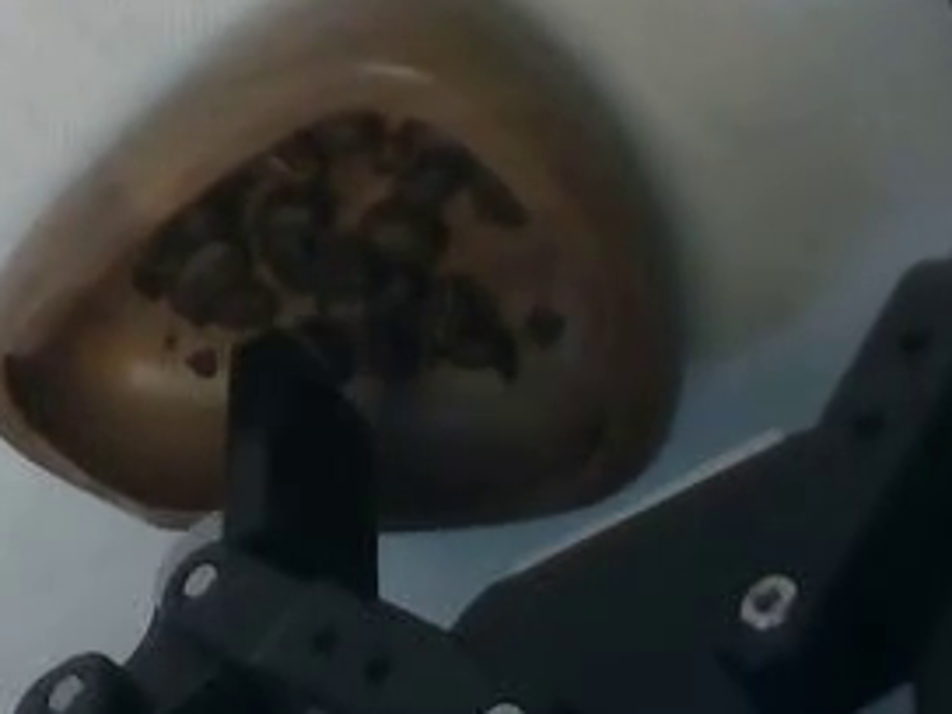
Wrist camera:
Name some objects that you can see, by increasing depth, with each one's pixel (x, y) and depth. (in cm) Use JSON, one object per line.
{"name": "dark brown coffee bean", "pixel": [341, 138], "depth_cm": 26.0}
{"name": "dark brown coffee bean", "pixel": [302, 152], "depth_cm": 26.2}
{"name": "dark brown coffee bean", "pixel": [432, 173], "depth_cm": 26.2}
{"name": "dark brown coffee bean", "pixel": [495, 201], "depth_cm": 26.4}
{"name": "dark brown coffee bean", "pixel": [400, 236], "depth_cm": 26.8}
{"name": "dark brown coffee bean", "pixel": [288, 225], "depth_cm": 26.9}
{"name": "dark brown coffee bean", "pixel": [344, 274], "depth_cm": 27.3}
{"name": "dark brown coffee bean", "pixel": [390, 288], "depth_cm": 27.4}
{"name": "dark brown coffee bean", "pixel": [215, 271], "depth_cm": 27.6}
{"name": "dark brown coffee bean", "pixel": [456, 309], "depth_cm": 27.6}
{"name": "dark brown coffee bean", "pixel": [246, 306], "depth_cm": 28.0}
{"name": "dark brown coffee bean", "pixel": [488, 348], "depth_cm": 28.0}
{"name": "dark brown coffee bean", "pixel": [390, 341], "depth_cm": 28.1}
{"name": "dark brown coffee bean", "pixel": [334, 344], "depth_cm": 28.2}

